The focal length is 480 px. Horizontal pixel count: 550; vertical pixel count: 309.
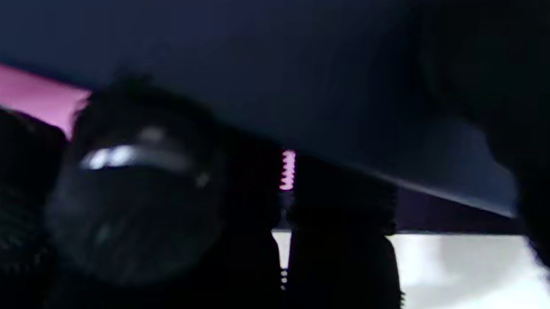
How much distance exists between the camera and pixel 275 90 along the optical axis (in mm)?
82

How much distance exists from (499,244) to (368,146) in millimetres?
393

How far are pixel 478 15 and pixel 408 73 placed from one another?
2.1 centimetres

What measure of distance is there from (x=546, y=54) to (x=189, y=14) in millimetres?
50

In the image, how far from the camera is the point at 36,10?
63 millimetres

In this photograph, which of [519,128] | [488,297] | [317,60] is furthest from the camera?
[488,297]

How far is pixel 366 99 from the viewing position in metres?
0.090

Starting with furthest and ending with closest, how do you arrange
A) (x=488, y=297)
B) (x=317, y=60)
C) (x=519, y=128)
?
(x=488, y=297), (x=317, y=60), (x=519, y=128)

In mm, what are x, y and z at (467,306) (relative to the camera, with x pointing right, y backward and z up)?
(150, -425, -119)

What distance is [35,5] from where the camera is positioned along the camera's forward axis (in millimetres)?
63

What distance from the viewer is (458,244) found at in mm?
433

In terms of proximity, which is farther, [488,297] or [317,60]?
[488,297]

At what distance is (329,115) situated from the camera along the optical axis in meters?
0.086

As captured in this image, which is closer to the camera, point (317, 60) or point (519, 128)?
point (519, 128)

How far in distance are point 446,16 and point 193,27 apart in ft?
0.134

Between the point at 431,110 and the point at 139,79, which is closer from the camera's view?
the point at 139,79

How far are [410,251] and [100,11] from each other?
398 millimetres

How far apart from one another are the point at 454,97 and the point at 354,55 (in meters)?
0.020

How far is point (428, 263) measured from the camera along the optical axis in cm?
42.8

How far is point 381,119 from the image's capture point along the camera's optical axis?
9.2 centimetres

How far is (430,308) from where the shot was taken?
1.383ft

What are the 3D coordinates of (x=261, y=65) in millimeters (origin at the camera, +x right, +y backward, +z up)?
(-2, -81, 15)

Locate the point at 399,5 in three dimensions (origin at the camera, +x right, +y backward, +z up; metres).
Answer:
(0.024, -0.096, 0.030)
